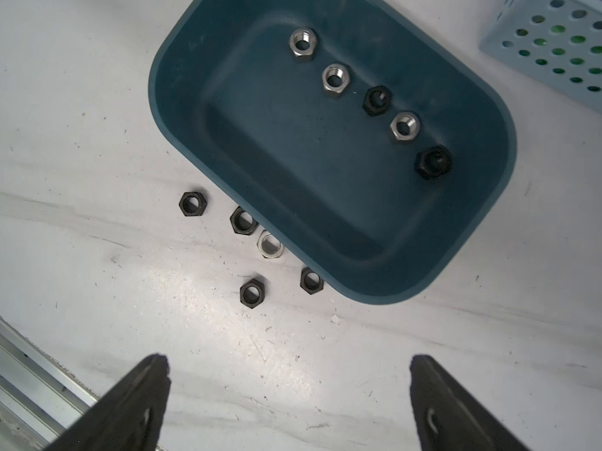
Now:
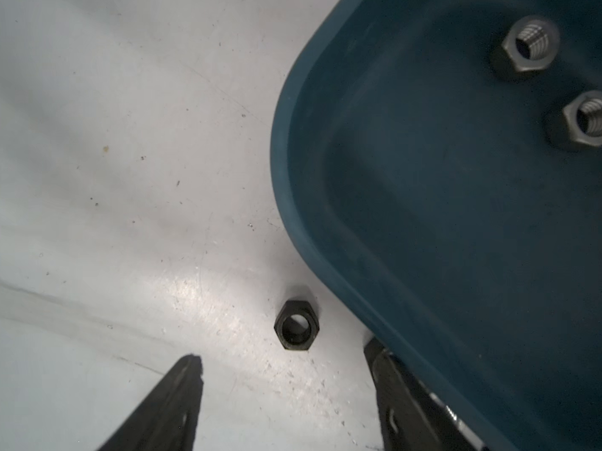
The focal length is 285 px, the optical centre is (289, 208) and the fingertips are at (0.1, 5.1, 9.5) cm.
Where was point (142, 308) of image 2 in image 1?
[106, 205]
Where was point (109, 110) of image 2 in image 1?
[84, 92]
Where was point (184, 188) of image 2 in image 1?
[129, 133]
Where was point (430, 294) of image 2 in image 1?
[267, 183]
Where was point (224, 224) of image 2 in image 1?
[152, 153]
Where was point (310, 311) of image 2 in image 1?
[201, 197]
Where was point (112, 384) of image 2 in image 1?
[88, 253]
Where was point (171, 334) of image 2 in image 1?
[123, 219]
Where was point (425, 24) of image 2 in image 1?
[255, 36]
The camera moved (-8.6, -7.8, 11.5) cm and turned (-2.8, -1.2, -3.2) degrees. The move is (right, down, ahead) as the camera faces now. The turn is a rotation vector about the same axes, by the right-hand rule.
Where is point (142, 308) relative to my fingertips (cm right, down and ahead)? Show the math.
In image 1: (106, 205)
Lens distortion: small
With the camera's turn undone = (106, 205) rotated by (2.8, 1.2, 3.2) degrees = (115, 181)
Shift in y = 181 - 308 = -127 px
Pixels from centre = 181 - 208 = -27 px
Depth = (focal length × move down - pixels from centre × move ahead) / shift = (285 × (-7.8) - (-27) × 11.5) / (-127) = (-2223 - (-310.5)) / (-127) = -1912.5 / (-127) = 15.1 cm
Right of the camera ≈ -7.8 cm
Down from the camera ≈ 4.9 cm
Offset = (right, down, depth) - fingertips = (-7.8, 4.9, 15.1) - (0.1, 5.1, 9.5) = (-7.9, -0.2, 5.6) cm
Between the fingers? no
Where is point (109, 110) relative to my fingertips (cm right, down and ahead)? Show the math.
In image 1: (84, 92)
Lens distortion: small, but non-square pixels can throw off triangulation
Estimated depth ≈ 15.9 cm
Right of the camera ≈ -10.0 cm
Down from the camera ≈ -5.1 cm
Offset = (right, down, depth) - fingertips = (-10.0, -5.1, 15.9) - (0.1, 5.1, 9.5) = (-10.1, -10.2, 6.4) cm
Between the fingers? no
